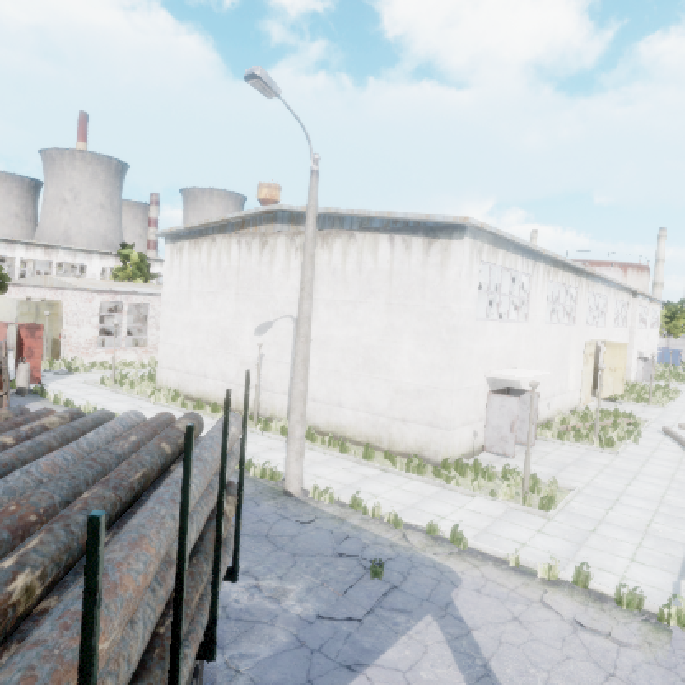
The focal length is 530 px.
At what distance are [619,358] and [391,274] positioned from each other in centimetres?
2522

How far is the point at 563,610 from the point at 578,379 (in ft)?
77.1

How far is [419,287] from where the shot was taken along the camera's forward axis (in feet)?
58.8

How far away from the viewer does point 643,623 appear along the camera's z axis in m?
9.31

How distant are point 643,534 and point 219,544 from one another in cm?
1220

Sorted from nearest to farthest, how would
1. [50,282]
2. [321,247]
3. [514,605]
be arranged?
[514,605] < [321,247] < [50,282]

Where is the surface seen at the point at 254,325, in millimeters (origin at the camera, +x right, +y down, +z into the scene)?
(-3812, -796, 22832)

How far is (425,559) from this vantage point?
1109 cm

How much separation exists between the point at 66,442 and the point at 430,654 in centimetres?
610

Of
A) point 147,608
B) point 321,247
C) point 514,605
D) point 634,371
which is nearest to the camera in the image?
point 147,608

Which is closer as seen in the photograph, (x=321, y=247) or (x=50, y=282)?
(x=321, y=247)

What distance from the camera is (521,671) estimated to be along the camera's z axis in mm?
7853

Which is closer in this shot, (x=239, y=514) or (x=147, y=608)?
(x=147, y=608)

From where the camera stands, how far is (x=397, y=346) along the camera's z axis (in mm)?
18490

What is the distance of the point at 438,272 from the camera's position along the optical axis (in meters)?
17.5

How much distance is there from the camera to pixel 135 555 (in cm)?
295

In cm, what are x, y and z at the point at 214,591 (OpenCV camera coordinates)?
(-119, 232, 503)

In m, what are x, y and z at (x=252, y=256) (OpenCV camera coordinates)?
(-3.91, -3.82, 22.86)

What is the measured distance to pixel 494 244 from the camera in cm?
1894

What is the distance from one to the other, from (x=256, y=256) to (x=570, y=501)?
15174mm

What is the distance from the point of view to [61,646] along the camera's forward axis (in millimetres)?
2163

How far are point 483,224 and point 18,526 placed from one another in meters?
16.0
